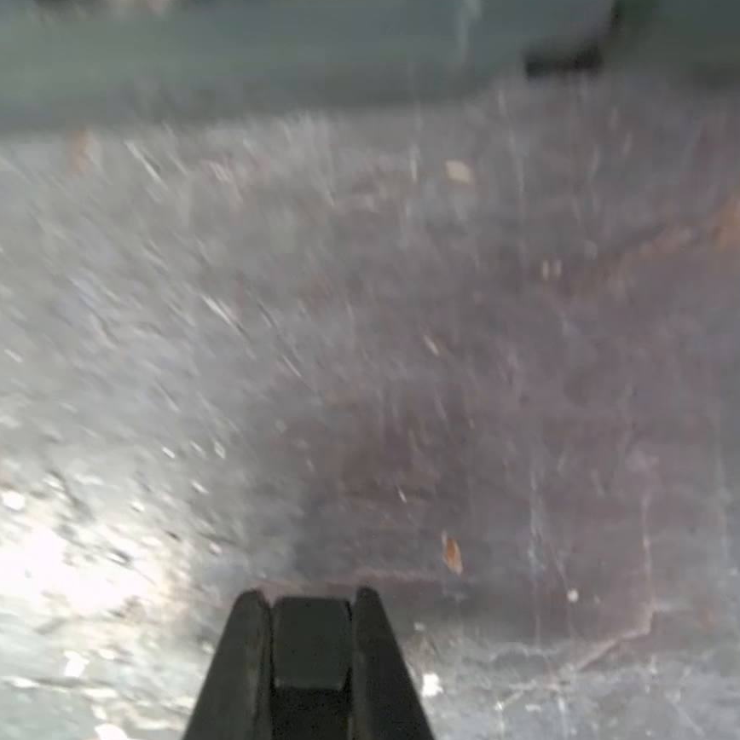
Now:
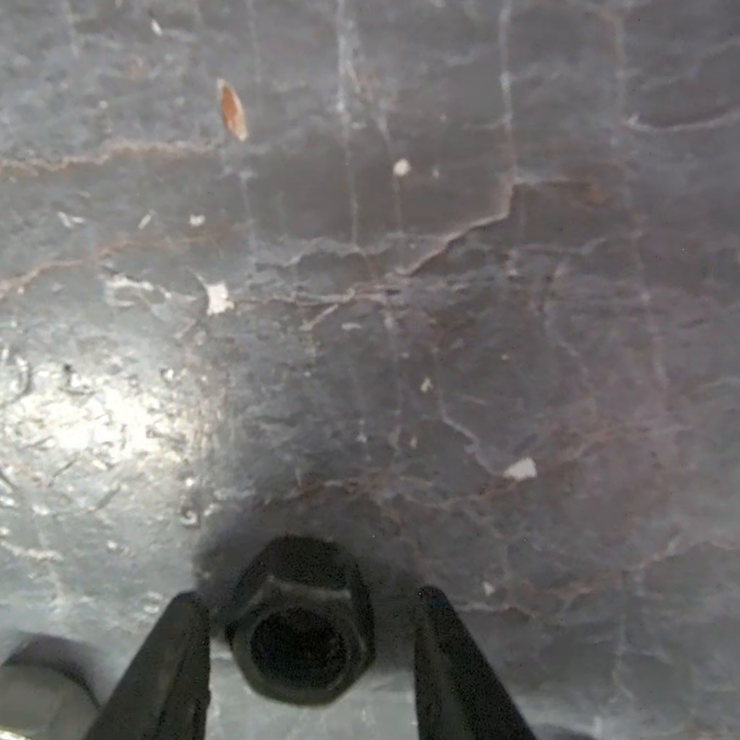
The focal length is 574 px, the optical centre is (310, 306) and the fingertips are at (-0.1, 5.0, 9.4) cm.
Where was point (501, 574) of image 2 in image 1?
out of view
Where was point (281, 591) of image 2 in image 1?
out of view
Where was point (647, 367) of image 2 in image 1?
out of view
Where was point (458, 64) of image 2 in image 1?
[613, 530]
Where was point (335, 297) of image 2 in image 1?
[521, 686]
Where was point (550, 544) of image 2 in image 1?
out of view
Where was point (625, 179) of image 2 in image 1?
[730, 609]
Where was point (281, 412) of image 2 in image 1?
out of view
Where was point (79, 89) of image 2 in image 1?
[341, 534]
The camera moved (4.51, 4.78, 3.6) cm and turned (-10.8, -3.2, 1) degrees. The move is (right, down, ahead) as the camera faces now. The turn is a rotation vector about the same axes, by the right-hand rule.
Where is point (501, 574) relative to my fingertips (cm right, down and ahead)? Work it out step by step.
In image 1: out of view, so can't triangulate
Depth ≈ 9.4 cm
Right of the camera ≈ 3.1 cm
Down from the camera ≈ 4.1 cm
From the fingertips = (right, down, depth) - fingertips = (3.1, 4.1, 9.4) - (-0.1, 5.0, 9.4) = (3.2, -0.9, 0.0) cm
Between the fingers? maybe
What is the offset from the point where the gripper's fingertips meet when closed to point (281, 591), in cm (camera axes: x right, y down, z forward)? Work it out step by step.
In image 1: out of view, so can't triangulate
Depth ≈ 8.6 cm
Right of the camera ≈ -0.4 cm
Down from the camera ≈ 4.0 cm
From the fingertips = (right, down, depth) - fingertips = (-0.4, 4.0, 8.6) - (-0.1, 5.0, 9.4) = (-0.3, -1.0, -0.8) cm
Between the fingers? maybe
